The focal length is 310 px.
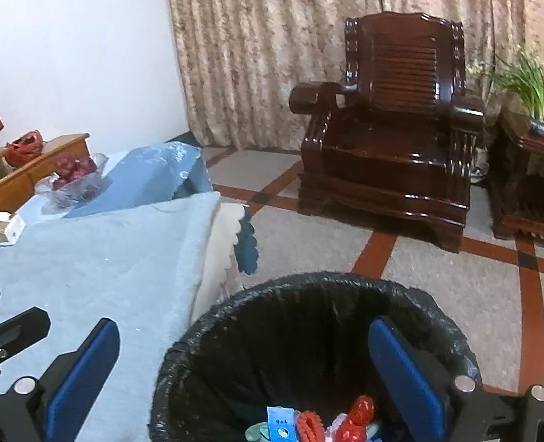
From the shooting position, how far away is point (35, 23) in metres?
1.242

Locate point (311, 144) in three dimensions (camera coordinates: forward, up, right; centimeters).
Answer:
(136.9, 34.6, 18.1)

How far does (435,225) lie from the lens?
116.7 centimetres

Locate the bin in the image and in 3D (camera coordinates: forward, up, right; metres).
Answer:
(294, 281), at (0.397, -0.079, 0.029)

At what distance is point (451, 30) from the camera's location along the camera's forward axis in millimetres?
1212

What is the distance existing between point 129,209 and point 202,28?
7.153ft

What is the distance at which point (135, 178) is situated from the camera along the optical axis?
901 millimetres

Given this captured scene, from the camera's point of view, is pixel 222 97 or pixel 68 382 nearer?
pixel 68 382

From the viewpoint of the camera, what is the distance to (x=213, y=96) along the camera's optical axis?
2465 millimetres

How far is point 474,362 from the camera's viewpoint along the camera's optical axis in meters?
0.252

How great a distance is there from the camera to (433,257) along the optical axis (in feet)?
3.797

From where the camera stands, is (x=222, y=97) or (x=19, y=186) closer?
(x=19, y=186)

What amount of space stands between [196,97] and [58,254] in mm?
2316

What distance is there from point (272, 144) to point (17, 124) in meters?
1.896

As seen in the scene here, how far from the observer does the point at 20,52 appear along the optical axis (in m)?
1.227

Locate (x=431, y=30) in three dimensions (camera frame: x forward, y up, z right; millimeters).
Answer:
(1301, 1045, 905)

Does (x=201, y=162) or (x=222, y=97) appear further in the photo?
(x=222, y=97)

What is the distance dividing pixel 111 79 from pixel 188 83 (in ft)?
2.538
